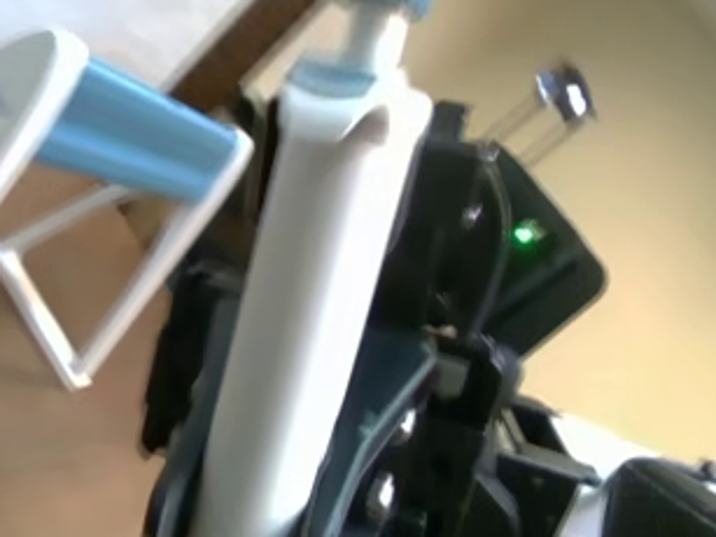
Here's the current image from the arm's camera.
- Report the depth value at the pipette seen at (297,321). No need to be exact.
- About 5 inches from the camera.
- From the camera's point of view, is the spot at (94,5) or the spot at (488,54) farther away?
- It's the spot at (488,54).
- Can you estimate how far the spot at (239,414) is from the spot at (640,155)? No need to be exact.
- Somewhere around 161 inches.
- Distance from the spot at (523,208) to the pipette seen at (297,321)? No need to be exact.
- About 7 inches.
